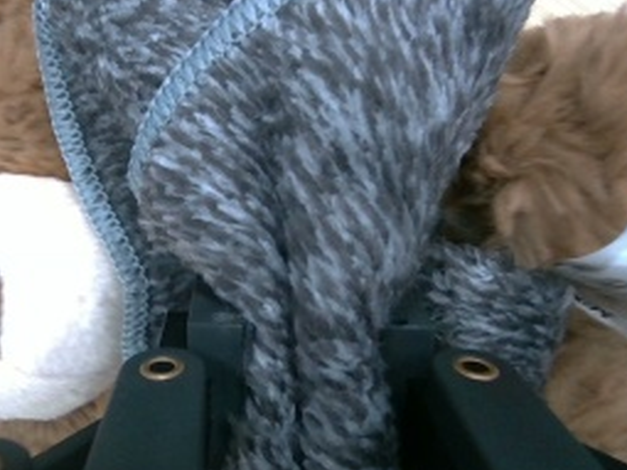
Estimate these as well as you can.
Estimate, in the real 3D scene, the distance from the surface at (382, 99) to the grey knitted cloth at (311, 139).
0.011 m
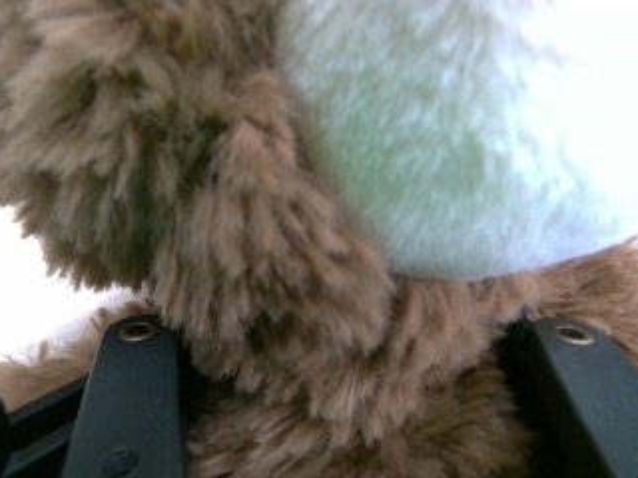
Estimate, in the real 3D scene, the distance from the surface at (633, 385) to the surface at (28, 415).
0.089 m
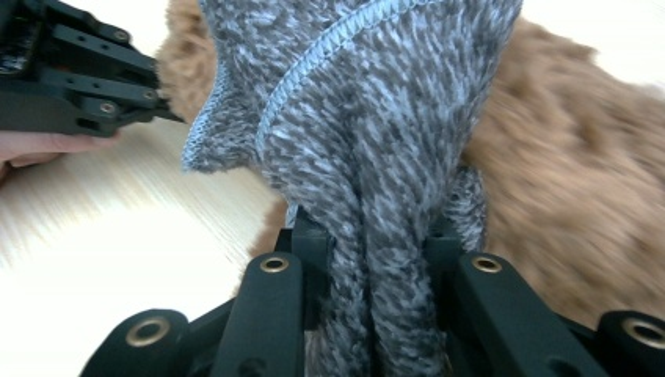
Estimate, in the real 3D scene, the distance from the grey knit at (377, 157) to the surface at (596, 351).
0.054 m
